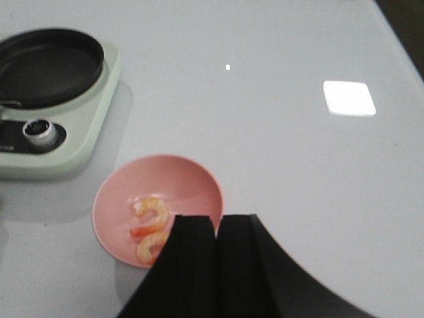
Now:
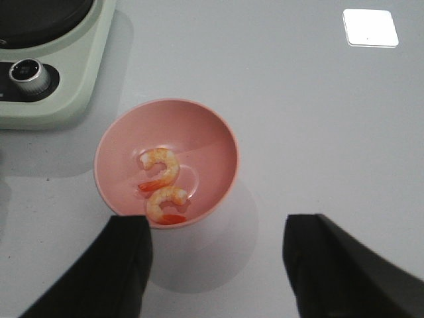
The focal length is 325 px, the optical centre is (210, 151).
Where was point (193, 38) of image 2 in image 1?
[185, 103]
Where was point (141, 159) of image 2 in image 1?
[134, 207]
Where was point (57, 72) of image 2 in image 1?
[65, 130]
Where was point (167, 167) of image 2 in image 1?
[157, 215]
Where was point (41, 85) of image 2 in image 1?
[49, 141]
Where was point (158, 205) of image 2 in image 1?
[148, 249]
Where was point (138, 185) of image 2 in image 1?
[131, 231]
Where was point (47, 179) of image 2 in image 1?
[44, 224]
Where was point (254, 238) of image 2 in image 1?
hidden
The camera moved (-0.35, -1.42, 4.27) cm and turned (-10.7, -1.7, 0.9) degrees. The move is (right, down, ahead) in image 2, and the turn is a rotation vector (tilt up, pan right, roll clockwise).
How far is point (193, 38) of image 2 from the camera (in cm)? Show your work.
Match in image 1: (185, 103)
Lens distortion: small
With the camera's turn undone = (185, 103) rotated by (10.7, 1.7, -0.9) degrees = (192, 39)
Disparity in x = 192 - 193 = -1 px, too small to triangulate
Depth by eye ≈ 45.5 cm
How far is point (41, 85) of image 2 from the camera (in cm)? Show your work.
Match in image 1: (49, 141)
Lens distortion: small
With the camera's turn undone = (49, 141) rotated by (10.7, 1.7, -0.9) degrees = (57, 82)
Disparity in x = 57 - 41 = 16 px
Pixels from centre = 57 - 210 = -153 px
Depth = (focal length × move right - pixels from centre × move ahead) / disparity = (325 × (-0.35) - (-153) × 4.27) / 16 = (-113.75 - (-653.31)) / 16 = 539.56 / 16 = 33.7 cm
